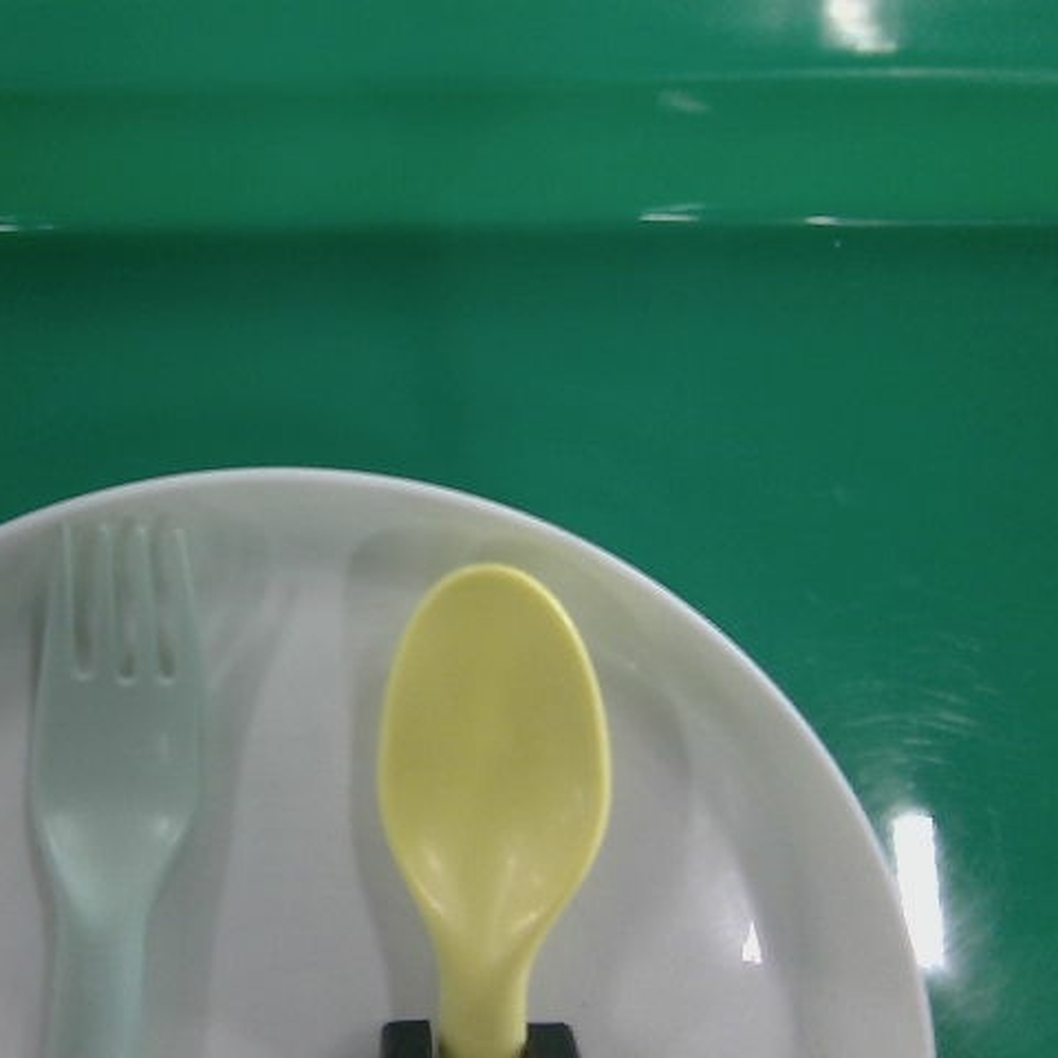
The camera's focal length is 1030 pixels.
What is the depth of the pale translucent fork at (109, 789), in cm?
15.6
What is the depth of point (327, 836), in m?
0.158
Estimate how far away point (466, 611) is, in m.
0.153
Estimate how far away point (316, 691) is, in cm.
15.8
